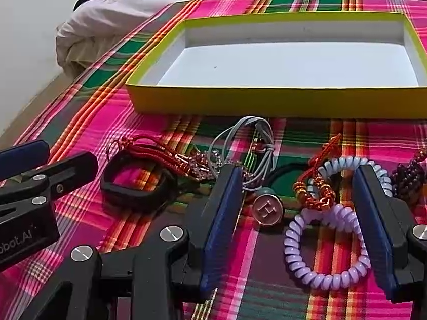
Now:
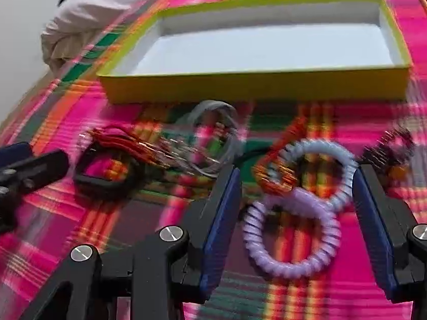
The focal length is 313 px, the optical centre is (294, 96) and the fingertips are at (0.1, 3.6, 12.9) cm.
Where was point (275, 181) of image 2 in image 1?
[314, 196]
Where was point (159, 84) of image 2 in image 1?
[188, 96]
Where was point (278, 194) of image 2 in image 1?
[317, 208]
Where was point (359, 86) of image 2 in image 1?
[389, 105]
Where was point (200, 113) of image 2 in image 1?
[237, 127]
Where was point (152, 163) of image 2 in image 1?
[186, 175]
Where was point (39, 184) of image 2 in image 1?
[67, 190]
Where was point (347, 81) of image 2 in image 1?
[378, 101]
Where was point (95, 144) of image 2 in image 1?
[124, 153]
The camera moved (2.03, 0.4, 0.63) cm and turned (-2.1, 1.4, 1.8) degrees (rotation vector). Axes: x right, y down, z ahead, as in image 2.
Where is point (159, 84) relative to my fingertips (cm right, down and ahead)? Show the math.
Match in image 1: (188, 96)
Lens distortion: too large to triangulate
Depth by eye ≈ 24.8 cm
Right of the camera ≈ -11.5 cm
Down from the camera ≈ -1.0 cm
From the fingertips = (right, down, depth) - fingertips = (-11.5, -1.0, 24.8) - (0.1, 3.6, 12.9) = (-11.6, -4.6, 11.9) cm
Between the fingers? no
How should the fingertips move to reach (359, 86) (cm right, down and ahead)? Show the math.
Match in image 1: (389, 105)
Lens distortion: too large to triangulate
Depth by eye ≈ 23.6 cm
Right of the camera = (x - centre x) * depth / focal length = (359 - 294) * 23.6 / 313 = 4.9 cm
Down from the camera = (y - centre y) * depth / focal length = (86 - 96) * 23.6 / 313 = -0.8 cm
From the fingertips = (right, down, depth) - fingertips = (4.9, -0.8, 23.6) - (0.1, 3.6, 12.9) = (4.8, -4.4, 10.7) cm
Between the fingers? no
